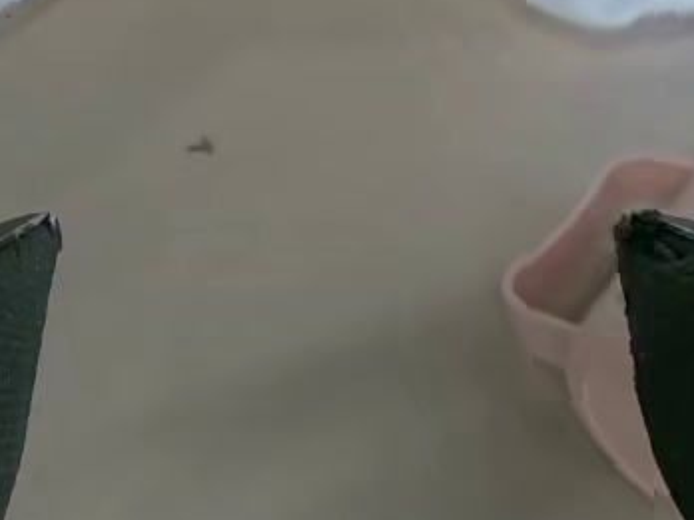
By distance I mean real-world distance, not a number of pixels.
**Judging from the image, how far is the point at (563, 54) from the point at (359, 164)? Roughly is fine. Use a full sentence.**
In the real scene, the point at (563, 54) and the point at (359, 164) are separated by 9 cm, point to point.

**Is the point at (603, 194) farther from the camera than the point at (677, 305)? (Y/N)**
Y

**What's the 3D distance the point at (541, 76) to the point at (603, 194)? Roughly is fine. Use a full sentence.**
The estimated distance from the point at (603, 194) to the point at (541, 76) is 6 cm.

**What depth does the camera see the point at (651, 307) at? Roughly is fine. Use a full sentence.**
The point at (651, 307) sits 10 cm from the camera.

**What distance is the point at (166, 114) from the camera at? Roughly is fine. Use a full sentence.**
In this image, the depth of the point at (166, 114) is roughly 24 cm.

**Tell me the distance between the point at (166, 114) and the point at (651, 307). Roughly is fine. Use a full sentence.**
The point at (166, 114) and the point at (651, 307) are 18 cm apart.

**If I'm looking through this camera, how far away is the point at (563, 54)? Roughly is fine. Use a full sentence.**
The camera depth at the point at (563, 54) is 27 cm.

